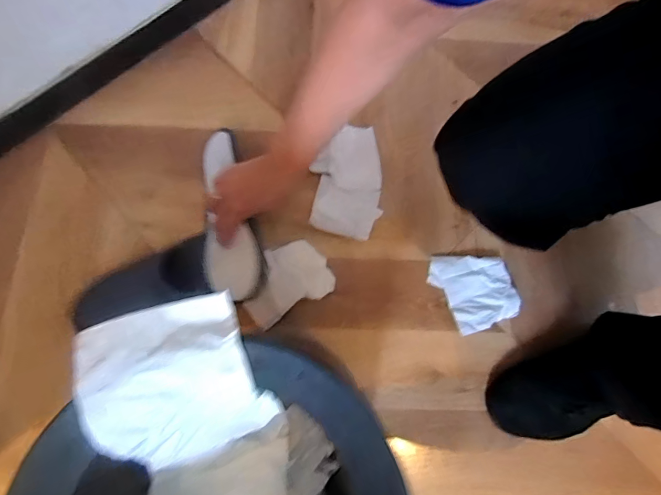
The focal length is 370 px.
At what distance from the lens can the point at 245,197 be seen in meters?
0.508

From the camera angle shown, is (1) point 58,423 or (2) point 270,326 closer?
(1) point 58,423

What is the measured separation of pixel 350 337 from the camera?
0.559 metres

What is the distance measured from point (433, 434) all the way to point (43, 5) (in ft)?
3.252

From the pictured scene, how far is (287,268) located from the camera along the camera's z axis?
56.5 centimetres

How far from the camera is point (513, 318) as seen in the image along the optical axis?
0.580 metres

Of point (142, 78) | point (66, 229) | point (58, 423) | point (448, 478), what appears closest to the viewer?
point (58, 423)

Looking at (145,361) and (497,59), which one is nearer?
(145,361)

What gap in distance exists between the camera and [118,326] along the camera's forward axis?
238 millimetres

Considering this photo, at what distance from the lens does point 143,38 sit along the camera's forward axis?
2.179 feet

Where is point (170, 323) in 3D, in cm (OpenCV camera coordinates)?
(-10.2, 4.9, 23.9)

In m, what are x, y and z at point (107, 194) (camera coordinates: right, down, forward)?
(-0.362, -0.087, 0.607)

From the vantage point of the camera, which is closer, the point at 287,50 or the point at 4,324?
the point at 4,324

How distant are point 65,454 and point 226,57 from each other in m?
0.669

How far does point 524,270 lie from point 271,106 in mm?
520

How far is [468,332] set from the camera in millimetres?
573

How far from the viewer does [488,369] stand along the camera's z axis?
56.1 centimetres

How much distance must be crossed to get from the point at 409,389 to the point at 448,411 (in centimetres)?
6.4

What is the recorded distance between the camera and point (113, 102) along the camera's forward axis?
64.9cm

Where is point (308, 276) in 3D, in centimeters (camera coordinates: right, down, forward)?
(-3.3, 4.4, 56.7)

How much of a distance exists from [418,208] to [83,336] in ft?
1.664

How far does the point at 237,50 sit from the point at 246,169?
0.326 m

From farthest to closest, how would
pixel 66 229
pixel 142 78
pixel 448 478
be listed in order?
1. pixel 142 78
2. pixel 66 229
3. pixel 448 478
